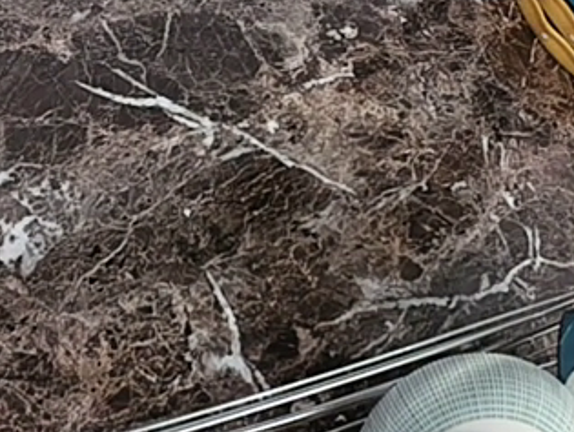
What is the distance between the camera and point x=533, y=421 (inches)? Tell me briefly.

From the viewpoint of this photo, point x=533, y=421 is 8.6 in away.

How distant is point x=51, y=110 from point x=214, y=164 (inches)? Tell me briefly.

The estimated distance from point x=51, y=110 to point x=214, y=164 is 3.6 in.

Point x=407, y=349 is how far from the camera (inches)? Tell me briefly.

The z-distance from the camera to point x=407, y=349 is 13.5 in.

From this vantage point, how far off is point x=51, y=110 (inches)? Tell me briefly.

The z-distance from the camera to point x=51, y=110 is 12.1 in.

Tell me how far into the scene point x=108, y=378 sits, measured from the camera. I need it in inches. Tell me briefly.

The camera is separated from point x=108, y=378 by 10.7 in.

